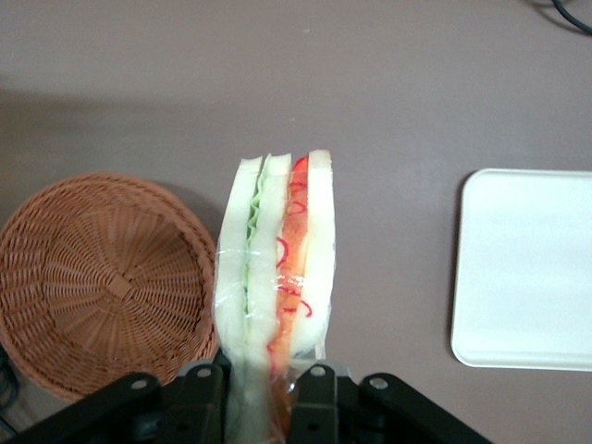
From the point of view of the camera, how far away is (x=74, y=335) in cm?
48.0

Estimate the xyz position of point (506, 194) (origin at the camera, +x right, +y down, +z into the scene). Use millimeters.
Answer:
(275, -42, 472)

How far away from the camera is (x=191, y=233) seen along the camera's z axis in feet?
1.428

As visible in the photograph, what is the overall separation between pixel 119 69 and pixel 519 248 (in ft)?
1.900

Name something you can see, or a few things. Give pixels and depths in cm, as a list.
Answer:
- basket (97, 282): 46.9 cm

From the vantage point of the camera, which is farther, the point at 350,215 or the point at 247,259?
the point at 350,215

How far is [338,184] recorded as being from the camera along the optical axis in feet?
1.559

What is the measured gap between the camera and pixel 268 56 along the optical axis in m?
0.463

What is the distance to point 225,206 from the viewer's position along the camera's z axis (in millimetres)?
478

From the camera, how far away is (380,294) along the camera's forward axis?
48.7cm

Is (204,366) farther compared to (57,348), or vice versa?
(57,348)

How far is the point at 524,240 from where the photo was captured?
476mm

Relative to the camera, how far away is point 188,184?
0.477 meters

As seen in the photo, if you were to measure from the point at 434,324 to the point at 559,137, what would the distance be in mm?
296

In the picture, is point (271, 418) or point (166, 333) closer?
point (271, 418)

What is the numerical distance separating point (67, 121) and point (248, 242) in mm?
452

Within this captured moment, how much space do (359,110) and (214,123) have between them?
191 millimetres

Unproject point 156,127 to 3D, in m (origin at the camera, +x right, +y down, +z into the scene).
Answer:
(-0.187, -0.131, 0.471)
